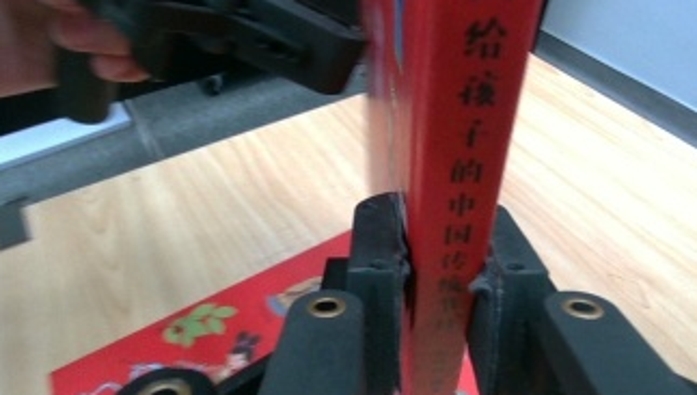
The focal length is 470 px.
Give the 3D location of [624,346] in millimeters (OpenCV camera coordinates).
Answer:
(36, 19, 57)

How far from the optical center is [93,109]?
22.3cm

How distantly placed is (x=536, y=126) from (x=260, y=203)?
0.263m

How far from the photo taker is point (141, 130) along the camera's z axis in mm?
1509

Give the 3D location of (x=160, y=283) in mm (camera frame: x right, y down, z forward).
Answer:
(-124, 58, 323)

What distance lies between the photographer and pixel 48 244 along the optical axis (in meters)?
0.353

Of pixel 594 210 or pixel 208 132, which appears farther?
pixel 208 132

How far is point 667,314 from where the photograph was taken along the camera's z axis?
0.284m

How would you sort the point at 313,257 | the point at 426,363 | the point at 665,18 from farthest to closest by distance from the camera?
the point at 665,18, the point at 313,257, the point at 426,363

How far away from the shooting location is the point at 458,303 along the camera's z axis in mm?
78

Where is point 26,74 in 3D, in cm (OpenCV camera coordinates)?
(-13.9, -5.3, 21.5)

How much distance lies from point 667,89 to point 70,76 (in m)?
1.642

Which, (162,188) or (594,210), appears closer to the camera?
(594,210)

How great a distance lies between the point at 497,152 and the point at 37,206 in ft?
1.349

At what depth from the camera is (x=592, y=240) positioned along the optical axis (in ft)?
1.083

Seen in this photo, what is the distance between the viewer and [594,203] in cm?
35.7

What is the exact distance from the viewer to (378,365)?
7.9 centimetres

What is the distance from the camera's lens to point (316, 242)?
1.119 feet

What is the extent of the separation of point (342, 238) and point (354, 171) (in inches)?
3.72

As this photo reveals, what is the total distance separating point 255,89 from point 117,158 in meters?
0.496

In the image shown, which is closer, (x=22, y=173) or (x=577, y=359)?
(x=577, y=359)

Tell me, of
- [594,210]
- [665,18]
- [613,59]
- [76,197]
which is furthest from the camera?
[613,59]

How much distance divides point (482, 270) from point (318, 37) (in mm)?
107
